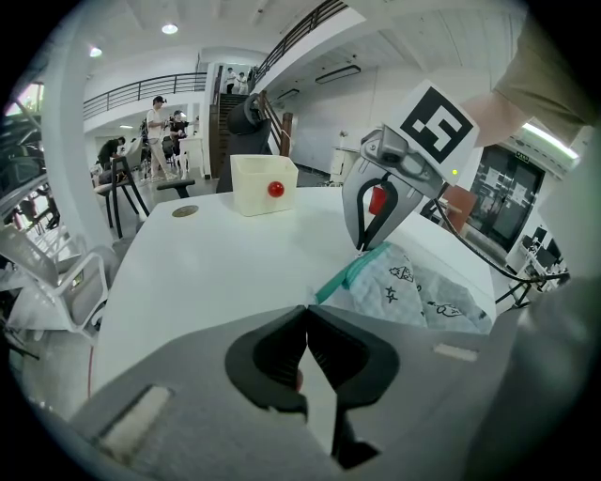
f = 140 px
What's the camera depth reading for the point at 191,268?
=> 5.7 in
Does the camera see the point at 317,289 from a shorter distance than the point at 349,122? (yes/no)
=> Yes
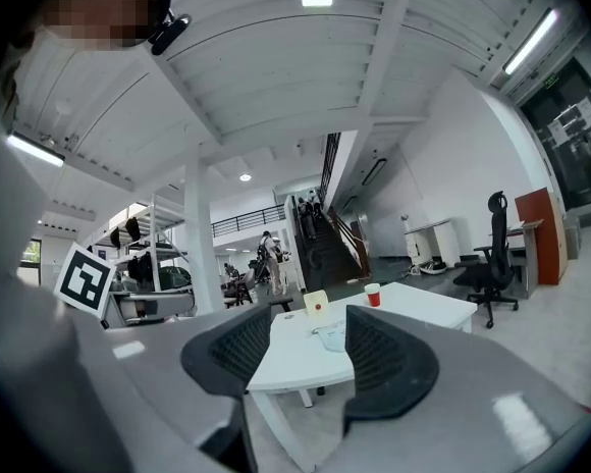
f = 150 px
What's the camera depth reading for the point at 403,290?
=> 28.3 in
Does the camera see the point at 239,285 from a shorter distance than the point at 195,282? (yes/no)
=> No
